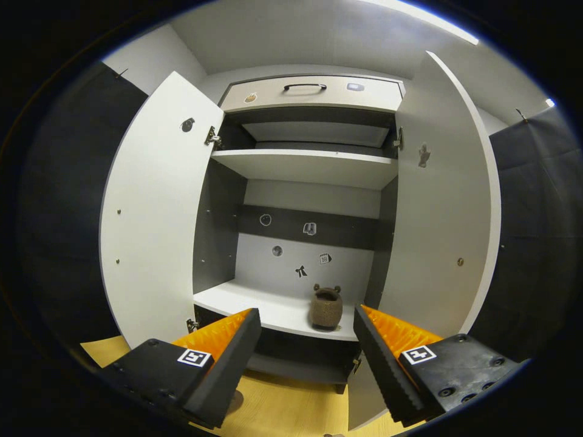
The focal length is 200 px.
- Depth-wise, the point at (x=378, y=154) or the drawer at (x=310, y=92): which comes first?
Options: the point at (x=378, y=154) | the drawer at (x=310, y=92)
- the drawer at (x=310, y=92)
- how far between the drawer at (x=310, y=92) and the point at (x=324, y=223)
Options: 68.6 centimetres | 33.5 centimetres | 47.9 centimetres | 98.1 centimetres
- 47.9 centimetres
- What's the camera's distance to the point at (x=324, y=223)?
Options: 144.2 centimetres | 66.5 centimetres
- 66.5 centimetres
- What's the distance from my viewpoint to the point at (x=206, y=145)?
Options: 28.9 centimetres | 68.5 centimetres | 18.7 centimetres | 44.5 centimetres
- 44.5 centimetres
